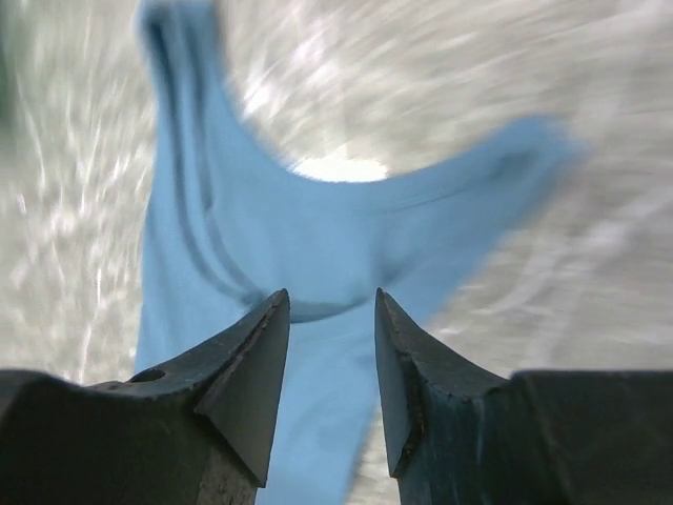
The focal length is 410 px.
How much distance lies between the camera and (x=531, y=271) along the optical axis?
237 mm

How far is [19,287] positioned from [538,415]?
0.41 metres

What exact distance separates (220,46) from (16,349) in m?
0.30

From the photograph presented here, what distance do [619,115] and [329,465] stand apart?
0.28m

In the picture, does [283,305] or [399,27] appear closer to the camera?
[283,305]

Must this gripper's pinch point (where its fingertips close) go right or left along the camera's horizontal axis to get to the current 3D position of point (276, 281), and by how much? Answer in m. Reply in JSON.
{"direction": "left", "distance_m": 0.041}

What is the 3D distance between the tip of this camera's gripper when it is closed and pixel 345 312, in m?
0.12

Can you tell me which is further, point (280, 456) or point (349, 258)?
point (280, 456)

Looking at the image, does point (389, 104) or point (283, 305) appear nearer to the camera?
point (283, 305)

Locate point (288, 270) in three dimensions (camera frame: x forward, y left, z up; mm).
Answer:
(273, 37, -13)

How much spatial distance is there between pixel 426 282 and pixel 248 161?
0.451 feet

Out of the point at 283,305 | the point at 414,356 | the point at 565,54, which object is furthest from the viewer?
the point at 565,54

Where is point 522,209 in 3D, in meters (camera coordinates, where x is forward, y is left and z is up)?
(0.233, -0.100, 0.023)

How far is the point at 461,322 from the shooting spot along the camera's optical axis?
0.821 ft

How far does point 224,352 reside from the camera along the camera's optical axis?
89mm

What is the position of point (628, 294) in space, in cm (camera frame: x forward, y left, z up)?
(22.6, -15.7, -2.4)

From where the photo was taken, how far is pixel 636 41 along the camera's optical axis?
20.9 cm

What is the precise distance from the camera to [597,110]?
0.713 feet

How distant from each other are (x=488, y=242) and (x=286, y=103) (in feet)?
0.49

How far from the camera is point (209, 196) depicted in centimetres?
27.9

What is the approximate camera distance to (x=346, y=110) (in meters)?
0.25

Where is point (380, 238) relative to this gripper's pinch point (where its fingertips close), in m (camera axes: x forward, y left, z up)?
(0.105, -0.027, 0.026)

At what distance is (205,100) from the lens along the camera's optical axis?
26.9 cm

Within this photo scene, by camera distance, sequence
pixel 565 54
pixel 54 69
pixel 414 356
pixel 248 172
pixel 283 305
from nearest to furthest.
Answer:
pixel 414 356 < pixel 283 305 < pixel 565 54 < pixel 248 172 < pixel 54 69

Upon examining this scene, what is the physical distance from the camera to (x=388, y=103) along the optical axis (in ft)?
0.80

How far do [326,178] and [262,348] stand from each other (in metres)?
0.17

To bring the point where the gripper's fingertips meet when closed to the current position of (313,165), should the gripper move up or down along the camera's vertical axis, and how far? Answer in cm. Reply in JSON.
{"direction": "up", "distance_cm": 7.2}
